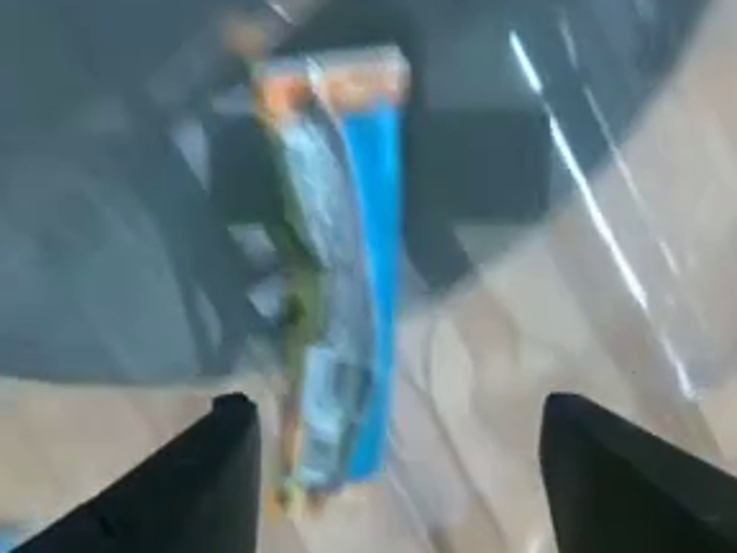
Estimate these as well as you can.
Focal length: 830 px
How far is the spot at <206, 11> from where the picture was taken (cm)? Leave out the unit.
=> 23.6
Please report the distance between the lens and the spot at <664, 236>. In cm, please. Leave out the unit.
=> 25.0
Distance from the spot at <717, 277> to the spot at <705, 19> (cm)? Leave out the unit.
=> 7.5
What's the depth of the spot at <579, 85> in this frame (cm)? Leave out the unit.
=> 23.9
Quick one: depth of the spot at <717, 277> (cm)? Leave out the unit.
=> 25.2
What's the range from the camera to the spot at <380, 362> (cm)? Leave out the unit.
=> 25.1
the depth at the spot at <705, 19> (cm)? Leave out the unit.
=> 23.6
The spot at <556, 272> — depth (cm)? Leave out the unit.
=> 25.2
